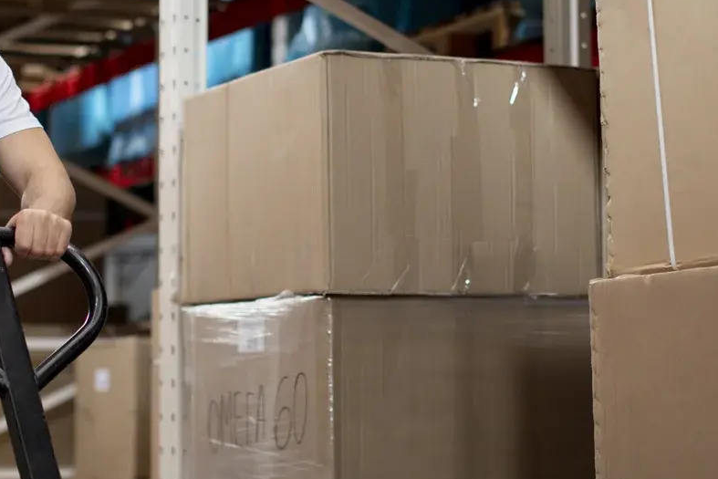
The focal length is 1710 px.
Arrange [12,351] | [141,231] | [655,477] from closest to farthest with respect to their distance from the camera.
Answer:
1. [12,351]
2. [655,477]
3. [141,231]

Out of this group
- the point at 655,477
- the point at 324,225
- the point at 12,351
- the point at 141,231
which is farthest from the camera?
the point at 141,231

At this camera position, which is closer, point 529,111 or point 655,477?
point 655,477

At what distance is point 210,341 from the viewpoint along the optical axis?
3.95m

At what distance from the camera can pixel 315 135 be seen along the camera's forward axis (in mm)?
3441

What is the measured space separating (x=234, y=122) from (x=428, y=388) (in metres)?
0.80

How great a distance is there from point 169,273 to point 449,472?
43.7 inches

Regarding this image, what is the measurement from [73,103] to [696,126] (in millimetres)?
6812

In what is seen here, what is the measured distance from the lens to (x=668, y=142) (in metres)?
2.81

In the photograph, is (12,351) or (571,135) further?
(571,135)

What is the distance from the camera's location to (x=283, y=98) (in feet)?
11.8

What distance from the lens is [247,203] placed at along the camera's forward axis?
3.78m

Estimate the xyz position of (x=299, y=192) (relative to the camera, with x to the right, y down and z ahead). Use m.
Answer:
(-0.12, -0.10, 3.51)

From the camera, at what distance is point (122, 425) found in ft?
18.7

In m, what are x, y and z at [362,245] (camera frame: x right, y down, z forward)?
(0.01, 0.01, 3.43)

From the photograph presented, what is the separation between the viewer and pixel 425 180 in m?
3.53

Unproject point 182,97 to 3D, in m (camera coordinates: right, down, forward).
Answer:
(-0.45, -0.36, 4.34)

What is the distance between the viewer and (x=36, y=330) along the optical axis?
659 cm

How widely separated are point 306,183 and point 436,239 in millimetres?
292

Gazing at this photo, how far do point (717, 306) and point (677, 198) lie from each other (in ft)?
0.72

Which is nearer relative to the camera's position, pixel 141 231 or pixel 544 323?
pixel 544 323

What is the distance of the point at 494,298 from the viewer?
3.58 meters

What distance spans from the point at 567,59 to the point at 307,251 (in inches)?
56.3
